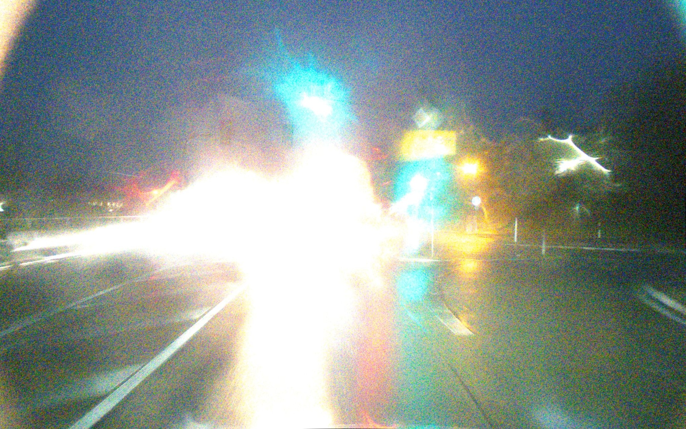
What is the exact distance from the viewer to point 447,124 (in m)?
22.8

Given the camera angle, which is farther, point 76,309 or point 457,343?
point 76,309

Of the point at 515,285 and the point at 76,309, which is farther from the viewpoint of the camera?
the point at 515,285

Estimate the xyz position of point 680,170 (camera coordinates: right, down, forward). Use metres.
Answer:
(24.11, -2.83, 41.98)

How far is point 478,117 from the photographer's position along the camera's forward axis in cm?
2263

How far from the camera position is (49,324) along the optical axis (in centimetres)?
762

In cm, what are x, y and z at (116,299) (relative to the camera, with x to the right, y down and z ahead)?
(-393, 143, 977)

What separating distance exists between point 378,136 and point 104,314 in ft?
52.3

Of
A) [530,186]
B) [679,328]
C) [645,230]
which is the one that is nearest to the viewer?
[679,328]

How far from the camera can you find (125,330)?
24.1 feet

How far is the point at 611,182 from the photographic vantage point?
4371 cm

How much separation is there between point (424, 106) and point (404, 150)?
1813 mm

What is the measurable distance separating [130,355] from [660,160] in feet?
148

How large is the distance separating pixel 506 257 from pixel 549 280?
6500 mm

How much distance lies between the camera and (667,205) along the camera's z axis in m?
39.6

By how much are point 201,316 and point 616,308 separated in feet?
21.7

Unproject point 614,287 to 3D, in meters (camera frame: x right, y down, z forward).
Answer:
(5.66, 1.55, 12.30)

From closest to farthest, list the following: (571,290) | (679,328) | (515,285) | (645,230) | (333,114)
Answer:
(679,328), (571,290), (515,285), (333,114), (645,230)

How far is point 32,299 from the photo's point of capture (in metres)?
9.57

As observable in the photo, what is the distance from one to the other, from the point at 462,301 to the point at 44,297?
7101 millimetres

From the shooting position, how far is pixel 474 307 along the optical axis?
9.38 m

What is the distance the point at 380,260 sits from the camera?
40.9 feet

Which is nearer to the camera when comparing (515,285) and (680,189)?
(515,285)
